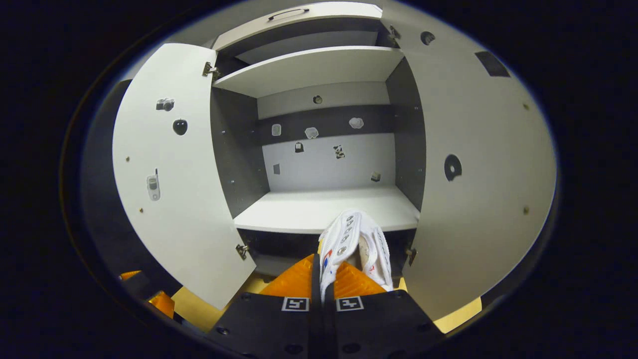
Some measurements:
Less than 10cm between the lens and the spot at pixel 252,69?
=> nope
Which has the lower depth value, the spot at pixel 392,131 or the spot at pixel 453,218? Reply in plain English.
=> The spot at pixel 453,218 is the nearer one.
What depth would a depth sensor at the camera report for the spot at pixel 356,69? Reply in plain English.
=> That's 33.7cm.
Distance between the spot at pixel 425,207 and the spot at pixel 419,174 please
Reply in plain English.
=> About 9.6cm, straight-line.
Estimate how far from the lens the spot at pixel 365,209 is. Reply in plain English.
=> Estimated at 39.3cm.
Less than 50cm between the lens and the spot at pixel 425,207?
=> yep
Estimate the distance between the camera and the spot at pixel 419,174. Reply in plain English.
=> Maybe 32.0cm.
